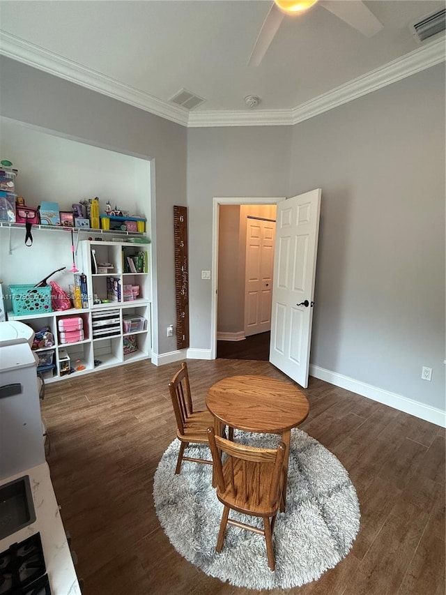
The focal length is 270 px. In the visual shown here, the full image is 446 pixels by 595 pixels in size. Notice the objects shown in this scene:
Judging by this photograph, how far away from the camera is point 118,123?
2.79 meters

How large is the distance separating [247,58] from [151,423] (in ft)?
10.5

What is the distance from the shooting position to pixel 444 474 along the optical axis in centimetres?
182

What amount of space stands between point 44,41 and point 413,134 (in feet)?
10.3

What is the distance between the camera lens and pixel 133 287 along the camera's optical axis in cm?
348

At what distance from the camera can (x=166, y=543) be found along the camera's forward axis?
136cm

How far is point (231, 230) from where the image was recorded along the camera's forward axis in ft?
14.6

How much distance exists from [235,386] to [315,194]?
6.50 ft

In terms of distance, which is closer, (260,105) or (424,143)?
(424,143)

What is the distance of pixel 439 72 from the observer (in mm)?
2156

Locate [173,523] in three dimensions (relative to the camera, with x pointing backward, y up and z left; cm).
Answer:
(-144, -122, 27)

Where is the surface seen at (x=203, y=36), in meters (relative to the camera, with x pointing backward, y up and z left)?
(-2.05, 2.00, 0.15)

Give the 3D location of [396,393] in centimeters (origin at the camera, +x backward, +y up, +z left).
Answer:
(-258, -93, -168)

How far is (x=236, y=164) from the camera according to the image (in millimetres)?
3297

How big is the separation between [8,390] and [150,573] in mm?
1081

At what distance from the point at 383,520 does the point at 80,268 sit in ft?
11.6

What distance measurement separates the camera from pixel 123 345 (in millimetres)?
3549

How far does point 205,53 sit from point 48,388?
137 inches

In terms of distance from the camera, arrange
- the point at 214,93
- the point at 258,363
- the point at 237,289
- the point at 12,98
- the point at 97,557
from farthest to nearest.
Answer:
the point at 237,289
the point at 258,363
the point at 214,93
the point at 12,98
the point at 97,557

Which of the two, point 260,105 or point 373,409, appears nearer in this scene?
point 373,409

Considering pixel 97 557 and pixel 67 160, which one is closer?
pixel 97 557

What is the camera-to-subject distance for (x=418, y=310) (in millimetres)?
2385

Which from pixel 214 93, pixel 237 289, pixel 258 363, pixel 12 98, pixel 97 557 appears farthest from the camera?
pixel 237 289
